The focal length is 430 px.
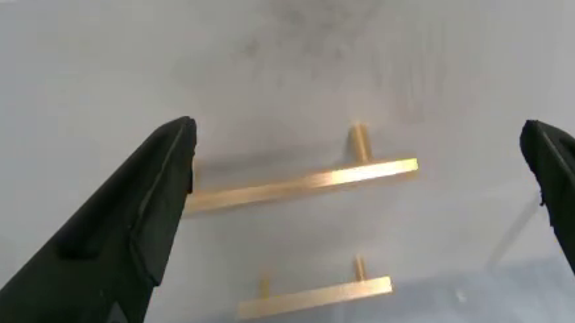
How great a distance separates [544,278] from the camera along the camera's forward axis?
63.2 cm

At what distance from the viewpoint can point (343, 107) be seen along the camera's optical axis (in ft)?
0.958

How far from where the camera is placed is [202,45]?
0.233 metres

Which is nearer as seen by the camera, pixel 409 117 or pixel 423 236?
pixel 409 117

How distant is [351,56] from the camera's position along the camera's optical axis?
253mm

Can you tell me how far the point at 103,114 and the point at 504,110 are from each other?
0.281 metres

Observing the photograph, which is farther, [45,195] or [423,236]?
[423,236]

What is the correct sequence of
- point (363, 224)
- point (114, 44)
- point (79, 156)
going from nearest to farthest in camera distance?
point (114, 44), point (79, 156), point (363, 224)

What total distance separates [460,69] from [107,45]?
0.211 metres

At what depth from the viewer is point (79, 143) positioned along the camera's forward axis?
0.285 meters

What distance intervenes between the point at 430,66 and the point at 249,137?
0.131 m

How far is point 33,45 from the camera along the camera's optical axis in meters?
0.220

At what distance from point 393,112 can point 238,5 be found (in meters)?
0.140

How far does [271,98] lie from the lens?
0.902ft

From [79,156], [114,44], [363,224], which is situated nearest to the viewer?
[114,44]

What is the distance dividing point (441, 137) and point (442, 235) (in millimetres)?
199

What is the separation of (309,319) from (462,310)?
0.763ft

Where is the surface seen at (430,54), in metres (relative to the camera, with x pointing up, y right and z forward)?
(0.067, 0.090, 0.259)

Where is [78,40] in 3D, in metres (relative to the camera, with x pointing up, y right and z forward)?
(0.060, -0.103, 0.221)

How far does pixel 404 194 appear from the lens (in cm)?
40.2

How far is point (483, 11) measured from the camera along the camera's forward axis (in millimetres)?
234

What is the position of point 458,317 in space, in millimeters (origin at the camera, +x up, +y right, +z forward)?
(-234, 257, 632)
